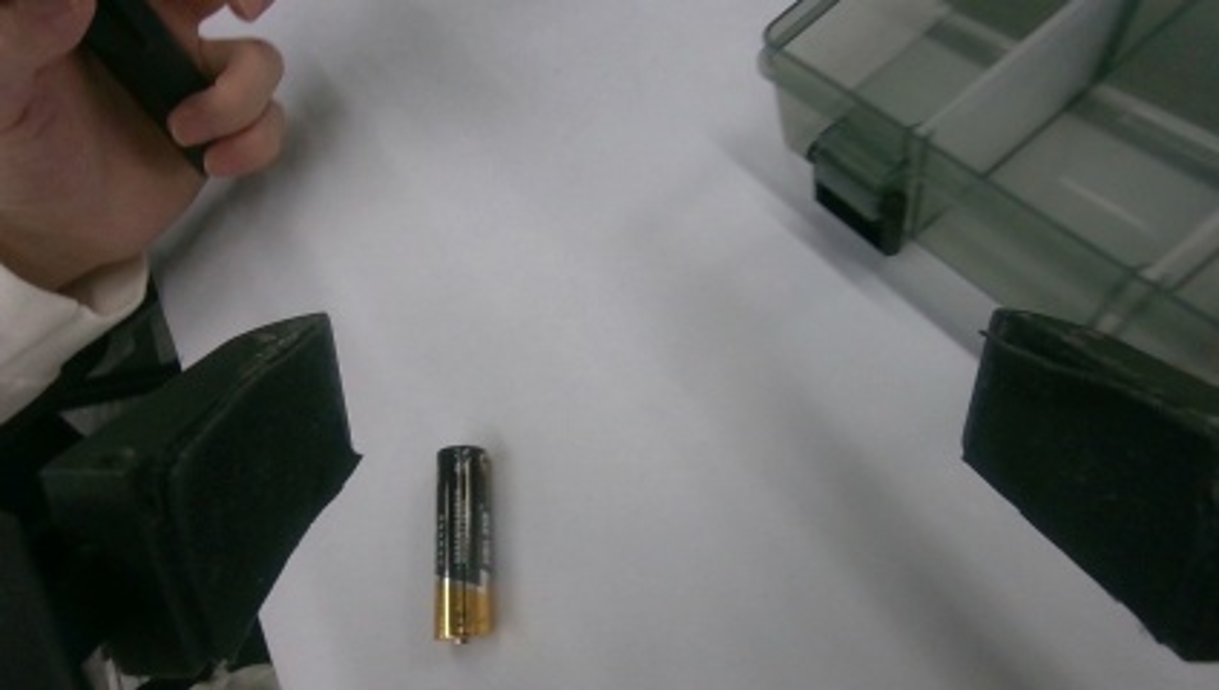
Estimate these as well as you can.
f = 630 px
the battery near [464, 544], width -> Close to 1.4 cm.
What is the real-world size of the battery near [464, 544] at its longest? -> My estimate is 4.9 cm.
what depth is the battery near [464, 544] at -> The battery near [464, 544] sits about 16.2 cm away.
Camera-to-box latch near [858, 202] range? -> It's roughly 14.7 cm from the lens.
